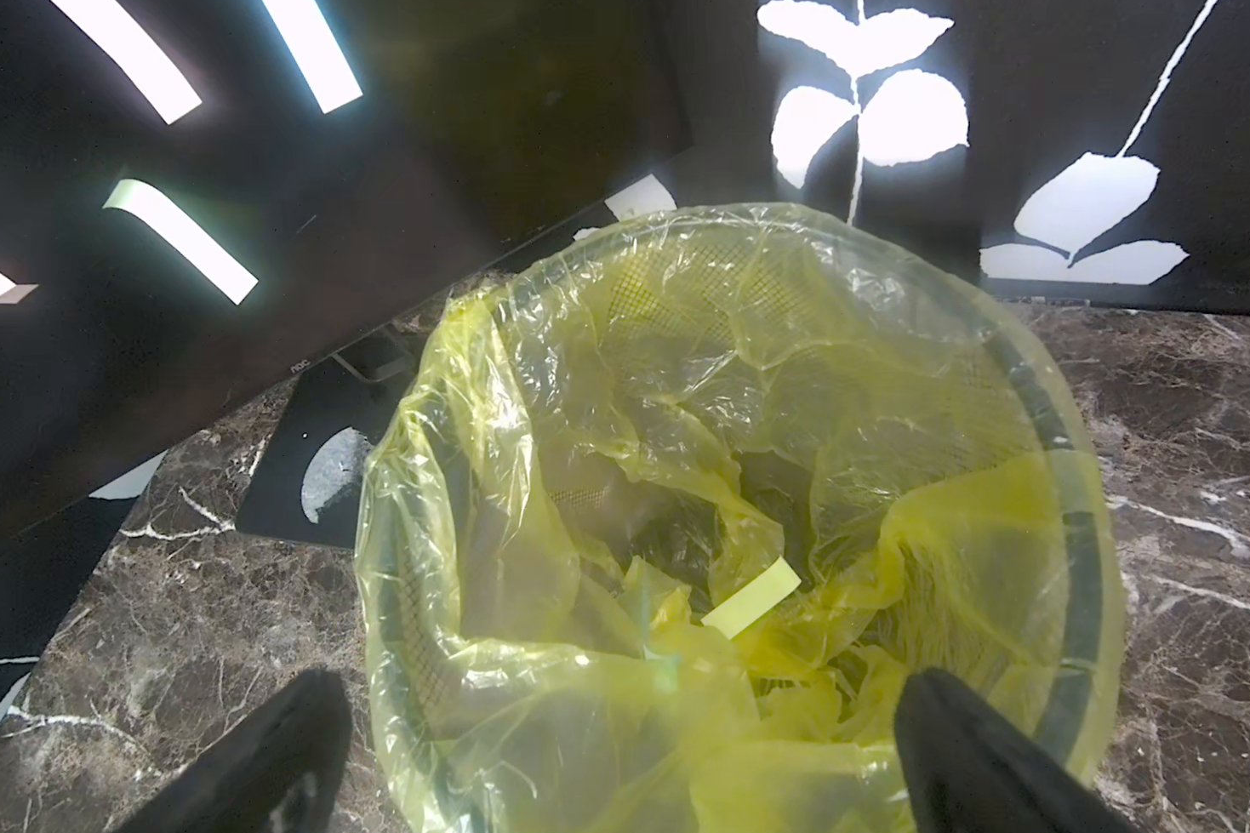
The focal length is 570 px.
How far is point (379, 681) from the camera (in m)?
0.186
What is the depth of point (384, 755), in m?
0.177
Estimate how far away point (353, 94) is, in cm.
27.8
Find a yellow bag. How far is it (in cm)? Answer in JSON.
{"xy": [733, 392], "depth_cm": 33.4}
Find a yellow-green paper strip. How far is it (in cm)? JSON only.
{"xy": [761, 595], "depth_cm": 37.5}
